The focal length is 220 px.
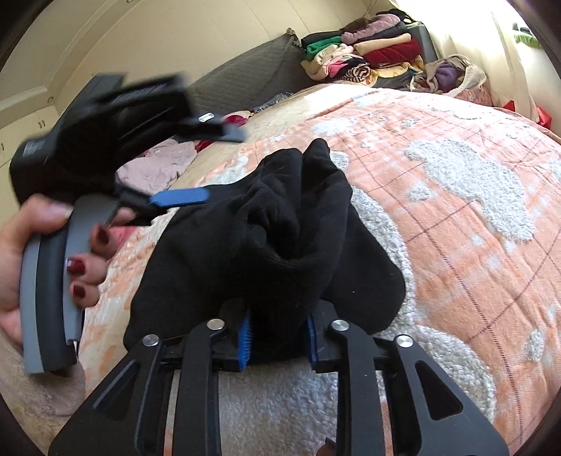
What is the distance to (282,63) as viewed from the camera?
1498 millimetres

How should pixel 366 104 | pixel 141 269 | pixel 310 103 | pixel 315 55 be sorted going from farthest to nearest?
pixel 315 55 → pixel 310 103 → pixel 366 104 → pixel 141 269

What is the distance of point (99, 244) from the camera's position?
0.101m

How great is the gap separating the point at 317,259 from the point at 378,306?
44 mm

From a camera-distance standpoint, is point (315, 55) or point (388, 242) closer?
point (388, 242)

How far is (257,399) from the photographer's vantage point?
0.099 metres

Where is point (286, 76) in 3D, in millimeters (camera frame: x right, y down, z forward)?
(71, -1366, 1559)

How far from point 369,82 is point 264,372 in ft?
5.207

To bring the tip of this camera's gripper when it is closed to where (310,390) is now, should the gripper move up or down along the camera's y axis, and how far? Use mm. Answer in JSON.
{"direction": "down", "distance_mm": 51}

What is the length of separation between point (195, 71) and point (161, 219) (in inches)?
78.89

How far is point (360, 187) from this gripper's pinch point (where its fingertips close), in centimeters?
13.4

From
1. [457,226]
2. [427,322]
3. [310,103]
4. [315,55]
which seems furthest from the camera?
[315,55]

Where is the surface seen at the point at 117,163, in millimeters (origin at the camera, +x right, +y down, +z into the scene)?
(-102, -42, 103)

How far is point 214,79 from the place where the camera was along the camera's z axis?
1590mm

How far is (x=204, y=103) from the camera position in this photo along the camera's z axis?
1682 mm

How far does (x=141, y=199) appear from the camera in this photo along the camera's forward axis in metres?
0.165

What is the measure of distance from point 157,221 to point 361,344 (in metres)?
0.595

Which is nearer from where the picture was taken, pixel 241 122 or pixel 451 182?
pixel 451 182

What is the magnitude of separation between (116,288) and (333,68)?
165.7 centimetres

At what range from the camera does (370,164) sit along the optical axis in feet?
0.739

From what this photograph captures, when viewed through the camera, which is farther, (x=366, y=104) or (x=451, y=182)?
(x=366, y=104)

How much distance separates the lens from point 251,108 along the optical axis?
170.4 cm

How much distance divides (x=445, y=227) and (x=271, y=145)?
1.566 feet

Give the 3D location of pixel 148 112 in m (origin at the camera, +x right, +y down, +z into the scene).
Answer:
(-0.073, -0.066, 0.090)

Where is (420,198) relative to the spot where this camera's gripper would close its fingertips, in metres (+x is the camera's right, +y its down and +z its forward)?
(0.112, -0.062, 0.016)

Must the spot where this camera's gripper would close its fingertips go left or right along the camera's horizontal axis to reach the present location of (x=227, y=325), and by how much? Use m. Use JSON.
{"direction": "left", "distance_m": 0.022}

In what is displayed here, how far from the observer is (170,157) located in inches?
51.53
